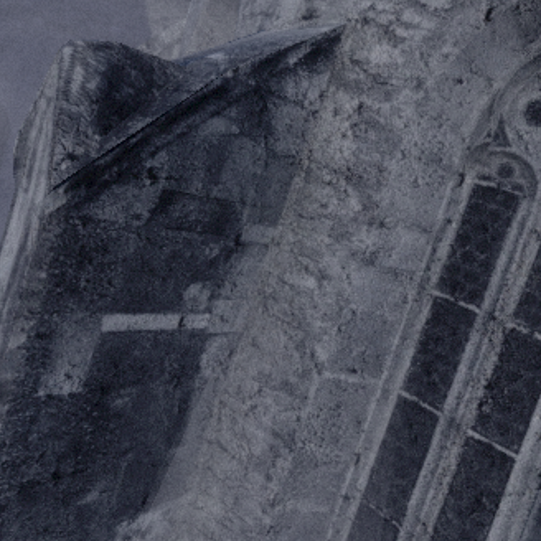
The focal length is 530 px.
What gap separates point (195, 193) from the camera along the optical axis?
2.45 m

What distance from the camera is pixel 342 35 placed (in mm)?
2537

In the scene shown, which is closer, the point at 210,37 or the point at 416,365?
the point at 416,365

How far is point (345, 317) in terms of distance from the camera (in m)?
2.80

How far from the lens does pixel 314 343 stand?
2.88 metres

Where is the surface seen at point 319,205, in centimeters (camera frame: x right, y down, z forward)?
(26, -36, 277)

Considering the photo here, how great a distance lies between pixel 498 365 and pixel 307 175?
1338 millimetres

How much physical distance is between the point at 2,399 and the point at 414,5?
2591 mm

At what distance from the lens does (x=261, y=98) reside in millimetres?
2421

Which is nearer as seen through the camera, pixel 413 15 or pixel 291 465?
pixel 413 15

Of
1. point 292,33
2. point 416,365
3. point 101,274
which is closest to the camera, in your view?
point 101,274

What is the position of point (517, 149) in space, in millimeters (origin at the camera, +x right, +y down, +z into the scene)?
(1241, -620, 2581)

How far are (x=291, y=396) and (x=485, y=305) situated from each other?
3.65ft

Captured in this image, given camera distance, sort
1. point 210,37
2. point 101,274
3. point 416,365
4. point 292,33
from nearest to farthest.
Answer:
point 101,274
point 292,33
point 416,365
point 210,37

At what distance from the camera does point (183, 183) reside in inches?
94.0

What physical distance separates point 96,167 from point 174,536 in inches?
89.0

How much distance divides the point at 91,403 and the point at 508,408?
1996 millimetres

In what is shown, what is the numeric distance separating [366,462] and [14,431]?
1.80 metres

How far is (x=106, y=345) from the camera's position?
2522mm

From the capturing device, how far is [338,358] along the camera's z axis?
287 cm

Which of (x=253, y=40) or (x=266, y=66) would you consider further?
(x=253, y=40)

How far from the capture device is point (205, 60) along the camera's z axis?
2.43 m

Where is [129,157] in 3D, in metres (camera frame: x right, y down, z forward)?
(-0.60, -0.49, 2.18)
